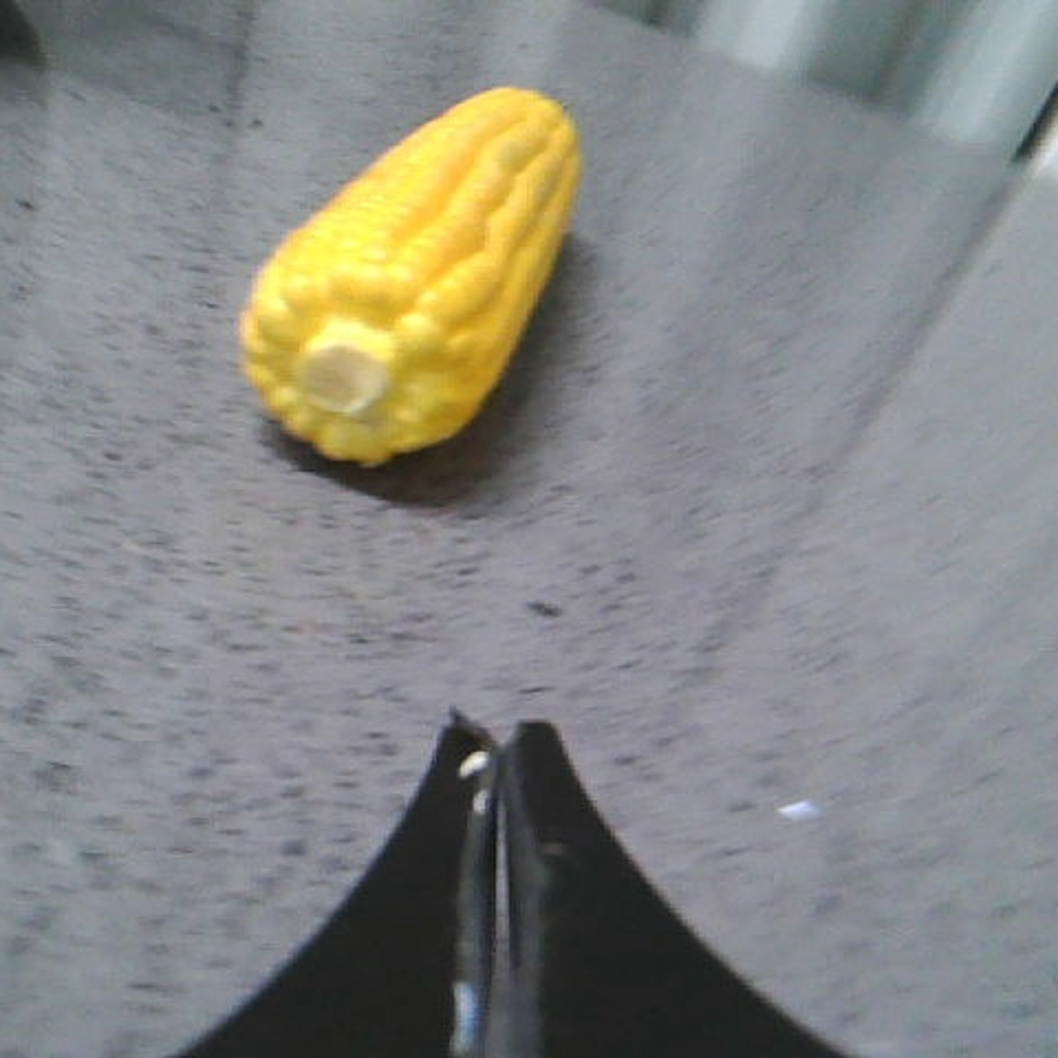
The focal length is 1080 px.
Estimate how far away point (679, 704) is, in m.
0.193
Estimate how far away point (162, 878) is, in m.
0.140
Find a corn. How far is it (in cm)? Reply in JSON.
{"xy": [391, 307], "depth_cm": 18.9}
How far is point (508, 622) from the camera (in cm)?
19.6
